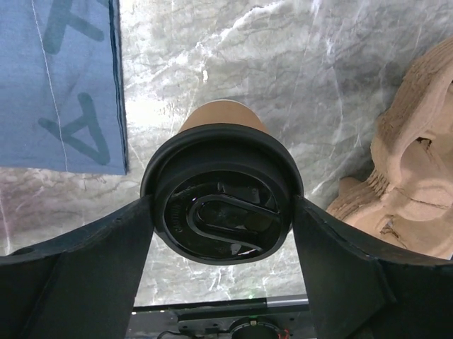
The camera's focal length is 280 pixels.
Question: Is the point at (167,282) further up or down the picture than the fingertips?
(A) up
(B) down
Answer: (B) down

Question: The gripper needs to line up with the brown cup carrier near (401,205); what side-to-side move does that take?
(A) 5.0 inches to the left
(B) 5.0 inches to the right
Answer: (B) 5.0 inches to the right

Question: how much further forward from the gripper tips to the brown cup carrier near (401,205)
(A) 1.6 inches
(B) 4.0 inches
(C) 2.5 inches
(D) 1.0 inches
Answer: (D) 1.0 inches

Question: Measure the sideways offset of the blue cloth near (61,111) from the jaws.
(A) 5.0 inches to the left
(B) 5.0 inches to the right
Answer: (A) 5.0 inches to the left

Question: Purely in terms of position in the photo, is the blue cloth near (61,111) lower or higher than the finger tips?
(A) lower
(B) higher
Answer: (B) higher

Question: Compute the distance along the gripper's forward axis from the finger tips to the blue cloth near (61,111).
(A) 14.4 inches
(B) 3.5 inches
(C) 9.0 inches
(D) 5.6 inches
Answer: (B) 3.5 inches

